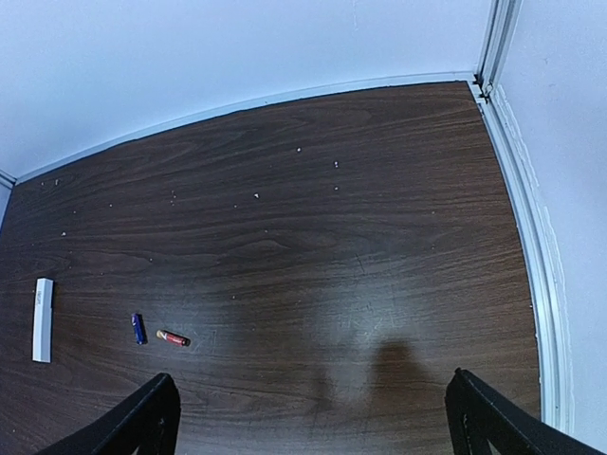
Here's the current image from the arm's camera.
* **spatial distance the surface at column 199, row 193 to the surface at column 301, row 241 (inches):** 6.8
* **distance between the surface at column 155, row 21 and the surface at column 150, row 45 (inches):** 1.8
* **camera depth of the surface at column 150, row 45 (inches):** 15.1
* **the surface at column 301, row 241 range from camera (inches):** 15.3
